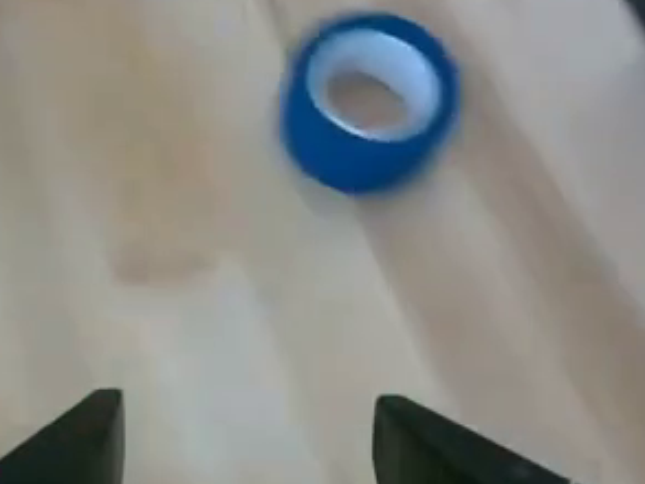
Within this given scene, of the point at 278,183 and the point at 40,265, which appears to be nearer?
the point at 40,265

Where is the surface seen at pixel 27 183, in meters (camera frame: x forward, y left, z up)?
(0.251, 0.109, 0.022)

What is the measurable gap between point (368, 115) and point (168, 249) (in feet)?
0.311

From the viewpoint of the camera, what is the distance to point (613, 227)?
289mm

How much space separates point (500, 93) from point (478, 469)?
0.240 meters

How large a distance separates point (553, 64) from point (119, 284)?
19.3cm

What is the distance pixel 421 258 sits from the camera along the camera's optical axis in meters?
0.271

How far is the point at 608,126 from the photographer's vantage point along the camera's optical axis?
305 mm

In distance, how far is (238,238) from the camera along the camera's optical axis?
26.0 centimetres

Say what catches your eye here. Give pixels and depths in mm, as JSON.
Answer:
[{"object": "blue roll", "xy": [368, 100], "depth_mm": 290}]

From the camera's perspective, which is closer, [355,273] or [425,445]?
[425,445]

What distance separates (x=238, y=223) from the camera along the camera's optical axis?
26.2 centimetres

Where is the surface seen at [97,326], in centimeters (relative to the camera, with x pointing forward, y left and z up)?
(23.8, 7.8, -2.9)

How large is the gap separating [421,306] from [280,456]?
2.90 inches

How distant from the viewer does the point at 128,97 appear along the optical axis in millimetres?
271

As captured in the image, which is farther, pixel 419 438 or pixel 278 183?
pixel 278 183

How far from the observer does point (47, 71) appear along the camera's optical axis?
26.9 centimetres

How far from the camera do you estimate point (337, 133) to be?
0.829 feet
